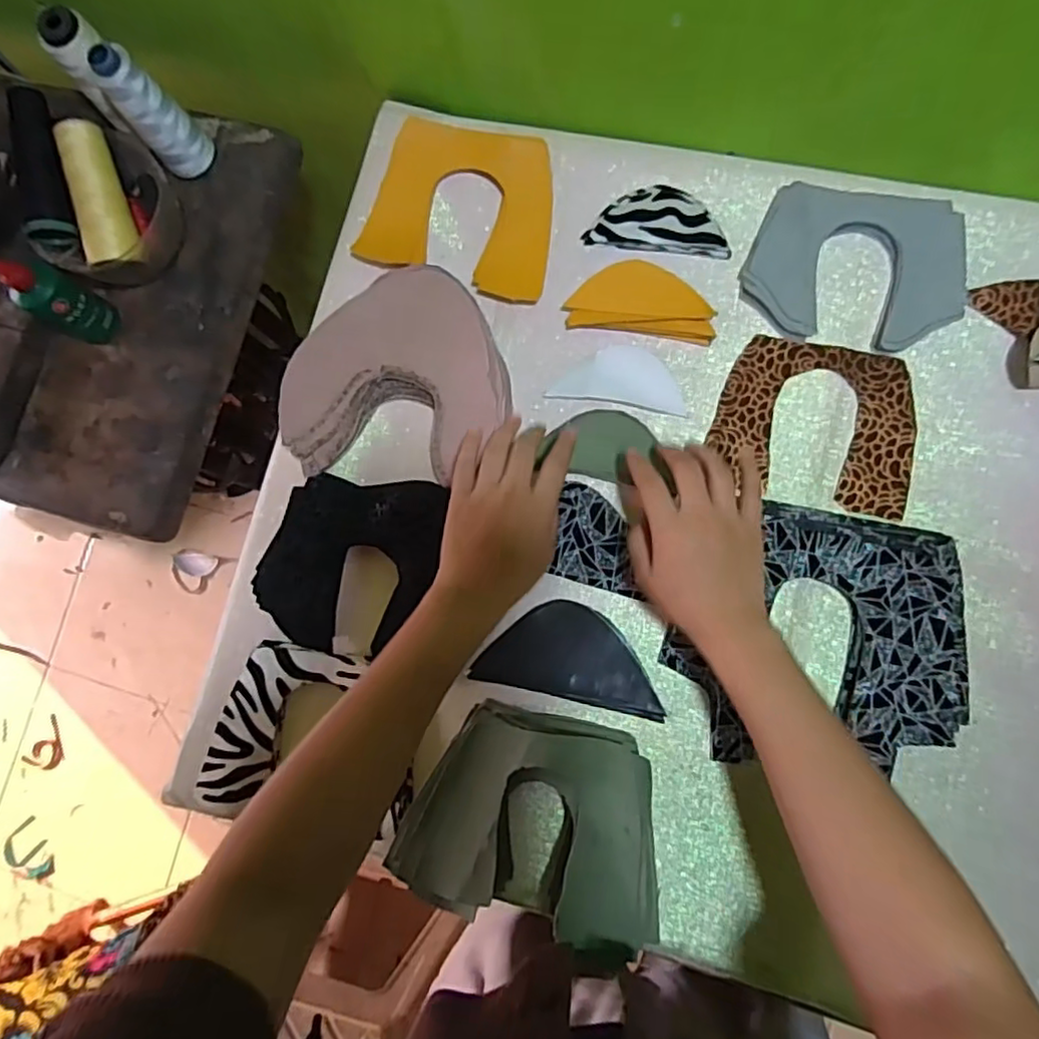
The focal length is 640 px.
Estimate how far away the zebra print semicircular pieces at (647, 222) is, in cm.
51.9
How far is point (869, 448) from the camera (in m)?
0.49
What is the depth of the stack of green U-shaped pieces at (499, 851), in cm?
45.4
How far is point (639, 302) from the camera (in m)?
0.51
